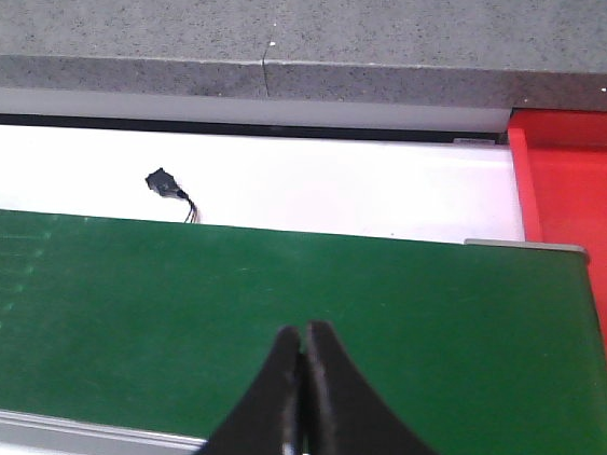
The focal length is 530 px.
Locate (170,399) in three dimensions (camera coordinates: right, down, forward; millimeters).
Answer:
(-76, 99, 307)

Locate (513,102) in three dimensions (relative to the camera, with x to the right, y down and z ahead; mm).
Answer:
(182, -108, 463)

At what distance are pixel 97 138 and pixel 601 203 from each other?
0.489m

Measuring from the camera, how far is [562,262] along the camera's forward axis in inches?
13.69

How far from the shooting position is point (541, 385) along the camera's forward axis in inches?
11.82

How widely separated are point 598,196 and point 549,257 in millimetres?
160

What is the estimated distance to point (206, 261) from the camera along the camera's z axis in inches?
14.33

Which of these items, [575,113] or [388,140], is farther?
[388,140]

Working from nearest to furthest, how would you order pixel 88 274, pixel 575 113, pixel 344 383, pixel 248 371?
pixel 344 383 → pixel 248 371 → pixel 88 274 → pixel 575 113

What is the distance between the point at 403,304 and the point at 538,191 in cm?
21.8

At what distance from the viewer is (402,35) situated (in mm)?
478

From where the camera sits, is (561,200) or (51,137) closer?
(561,200)

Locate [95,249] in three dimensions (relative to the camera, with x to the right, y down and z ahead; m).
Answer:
(-0.147, 0.016, 0.376)

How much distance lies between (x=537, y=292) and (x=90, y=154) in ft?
1.433

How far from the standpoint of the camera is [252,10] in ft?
1.703

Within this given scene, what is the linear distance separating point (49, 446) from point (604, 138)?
1.679 ft

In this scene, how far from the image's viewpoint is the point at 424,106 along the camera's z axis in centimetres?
49.1

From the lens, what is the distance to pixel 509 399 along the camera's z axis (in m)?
0.296

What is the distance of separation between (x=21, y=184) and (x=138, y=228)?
0.214 metres

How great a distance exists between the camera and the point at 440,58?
0.452 m

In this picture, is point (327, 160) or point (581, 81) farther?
point (327, 160)

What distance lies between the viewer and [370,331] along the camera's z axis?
32.5 cm

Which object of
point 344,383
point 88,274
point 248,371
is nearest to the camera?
point 344,383
